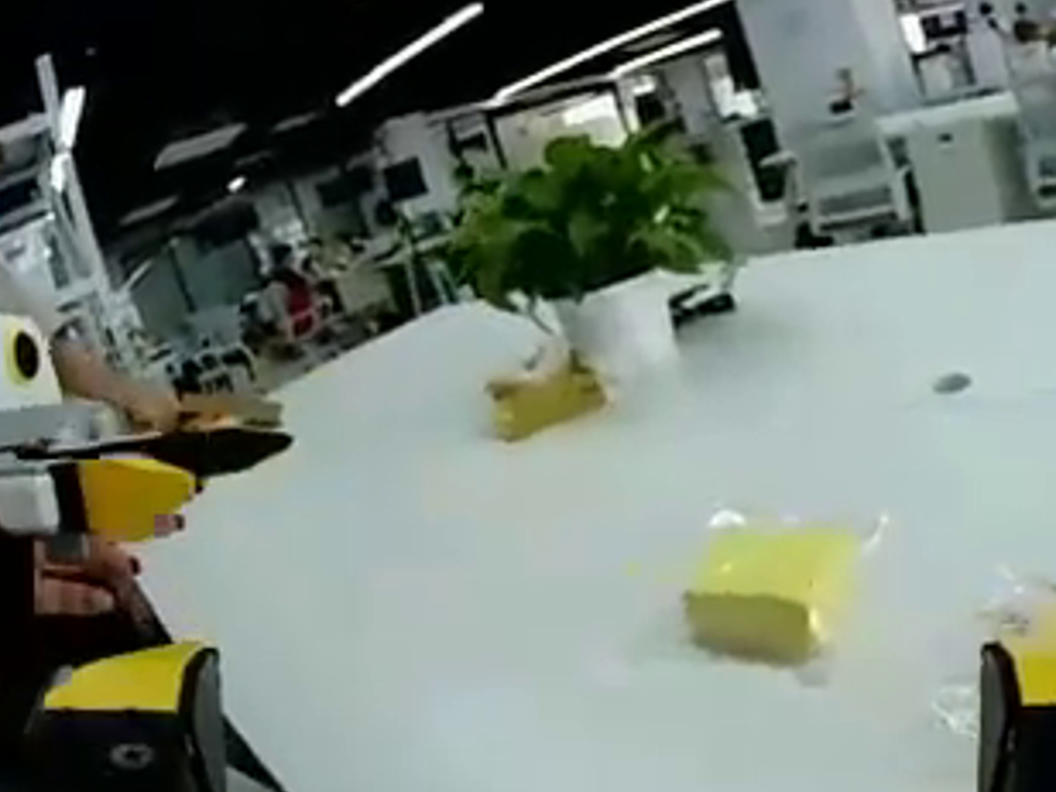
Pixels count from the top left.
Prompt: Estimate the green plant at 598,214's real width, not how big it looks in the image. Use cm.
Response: The green plant at 598,214 has a width of 19.1 cm.

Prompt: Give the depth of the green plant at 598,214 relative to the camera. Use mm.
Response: The green plant at 598,214 has a depth from the camera of 883 mm.

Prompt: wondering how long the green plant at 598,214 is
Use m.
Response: Based on the photo, the length of the green plant at 598,214 is estimated at 0.324 m.

